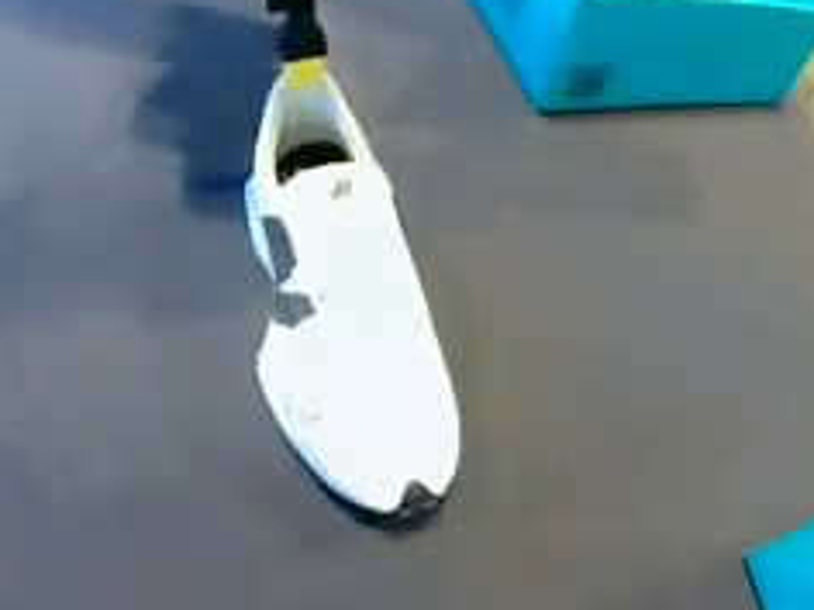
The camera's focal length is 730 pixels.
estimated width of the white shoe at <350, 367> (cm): 9.1
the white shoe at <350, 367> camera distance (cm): 40.4
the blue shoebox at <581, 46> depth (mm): 528
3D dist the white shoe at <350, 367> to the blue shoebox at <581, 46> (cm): 34.8
